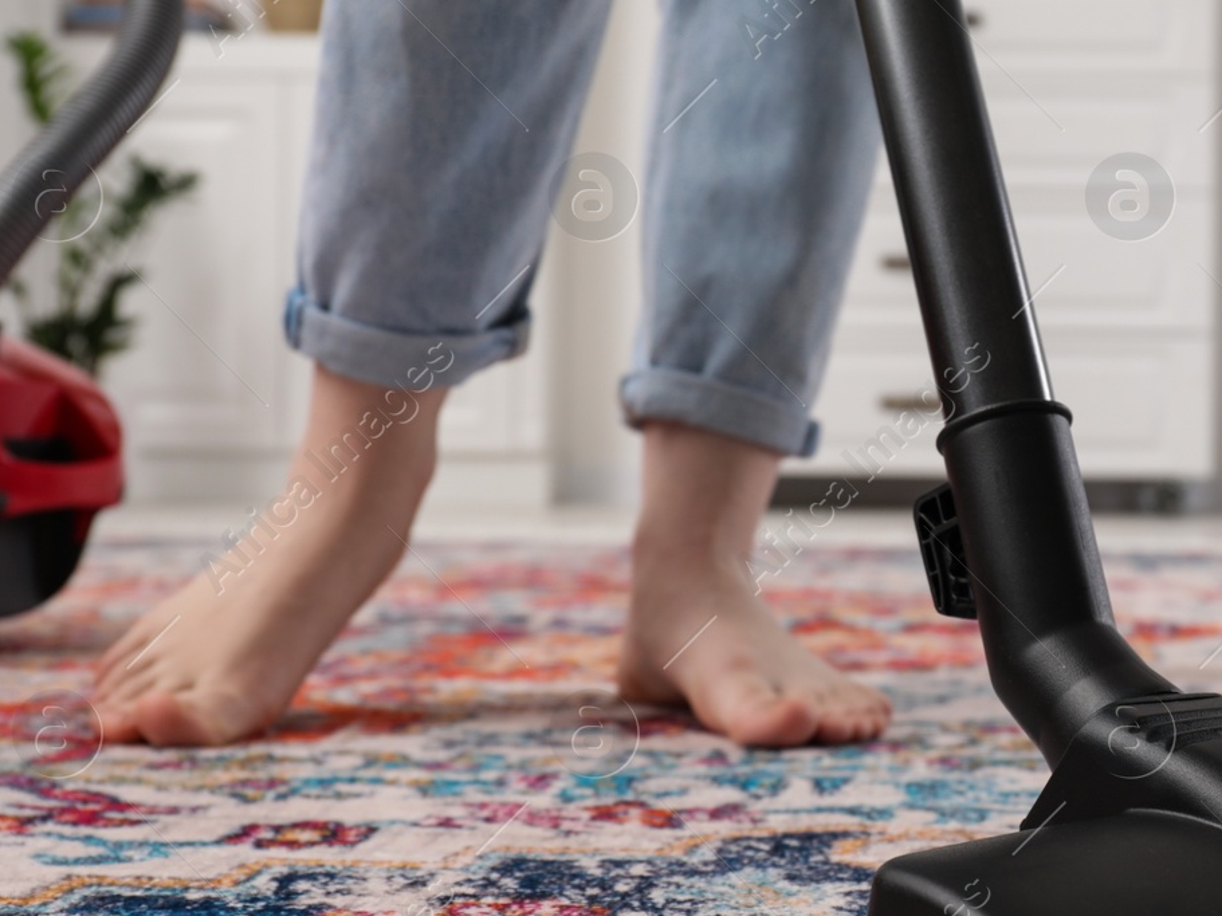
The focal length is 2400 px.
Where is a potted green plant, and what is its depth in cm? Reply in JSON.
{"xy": [78, 227], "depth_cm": 243.4}
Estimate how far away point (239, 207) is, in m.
2.487
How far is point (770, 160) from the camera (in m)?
1.073
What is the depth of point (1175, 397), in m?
2.447
